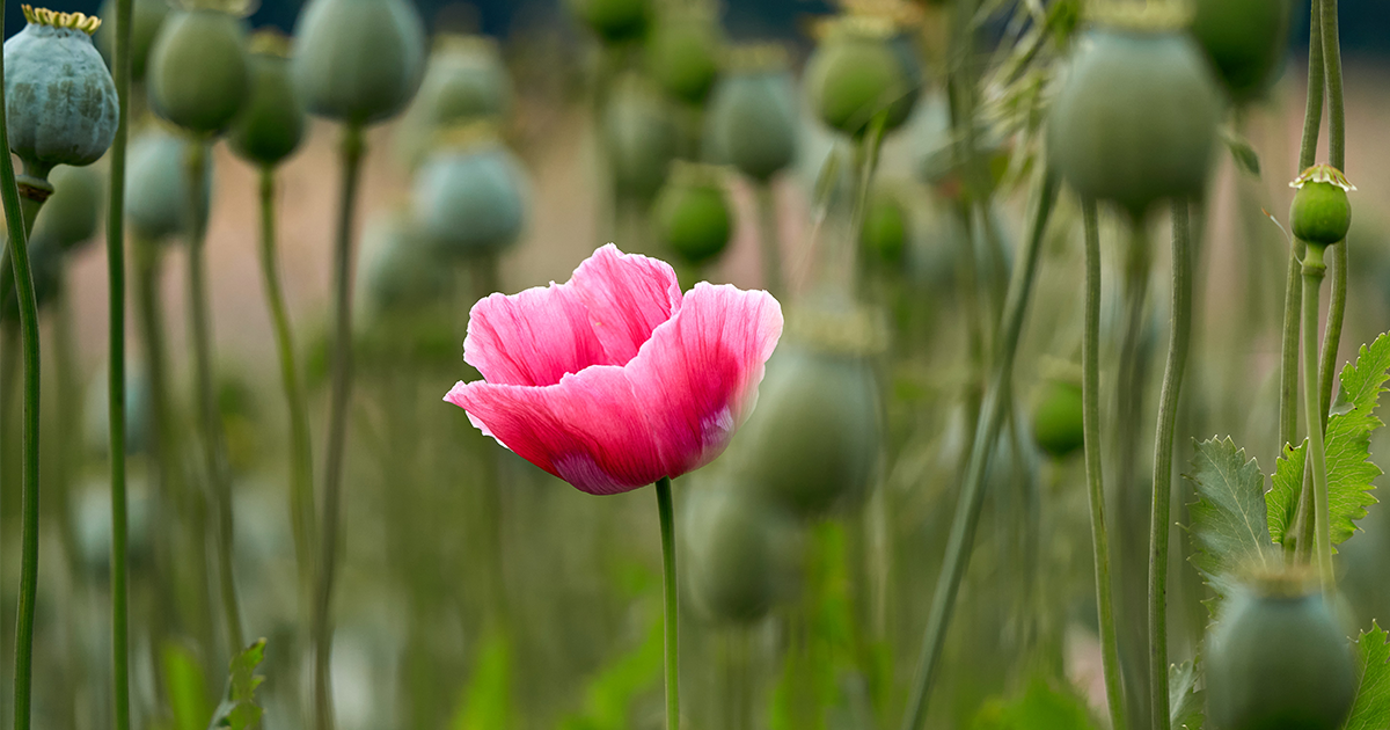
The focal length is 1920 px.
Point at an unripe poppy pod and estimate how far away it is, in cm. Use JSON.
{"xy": [1134, 117], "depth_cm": 42.1}
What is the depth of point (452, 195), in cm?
91.5
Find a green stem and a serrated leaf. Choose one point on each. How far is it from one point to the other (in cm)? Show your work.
Green stem: pixel (209, 395), depth ≈ 67.8 cm
Serrated leaf: pixel (1226, 510), depth ≈ 46.7 cm
Difference across the image ≈ 30.2 cm
Depth difference = 67.8 - 46.7 = 21.1 cm
Total distance = sqrt(difference across the image^2 + depth difference^2) = sqrt(30.2^2 + 21.1^2) = 36.8 cm
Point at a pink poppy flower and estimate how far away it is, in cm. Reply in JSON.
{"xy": [617, 371], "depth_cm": 43.4}
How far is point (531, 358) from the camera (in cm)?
47.1
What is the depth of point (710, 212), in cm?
83.6
